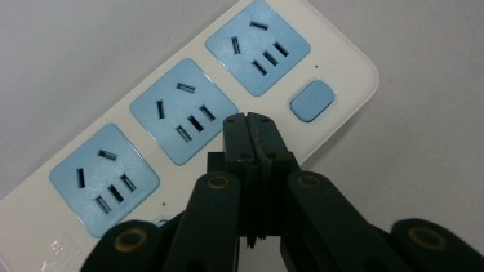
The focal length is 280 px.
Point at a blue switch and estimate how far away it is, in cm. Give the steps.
Location: (315, 97)
Edge pixels: (297, 116), (328, 85)
Apparent size = sqrt((328 - 297)^2 + (116 - 85)^2) = 44 px
True size: about 1.9 cm
Depth = focal length * true size / apparent size = 280 * 1.9 / 44 = 12.1 cm
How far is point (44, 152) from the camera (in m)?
0.15
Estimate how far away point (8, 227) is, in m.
0.11
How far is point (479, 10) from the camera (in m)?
0.16
